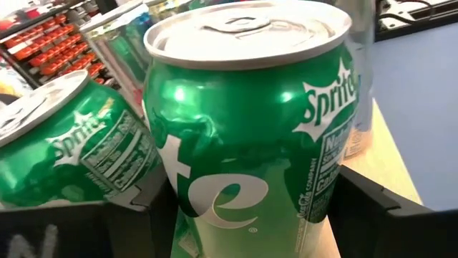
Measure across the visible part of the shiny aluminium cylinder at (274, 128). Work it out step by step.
Actual size ≈ 5.8 cm
Edge pixels: (149, 128), (350, 128)
Apparent size = 350 - 149 = 201 px
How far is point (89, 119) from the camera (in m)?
0.087
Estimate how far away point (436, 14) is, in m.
0.463
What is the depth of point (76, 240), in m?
0.038
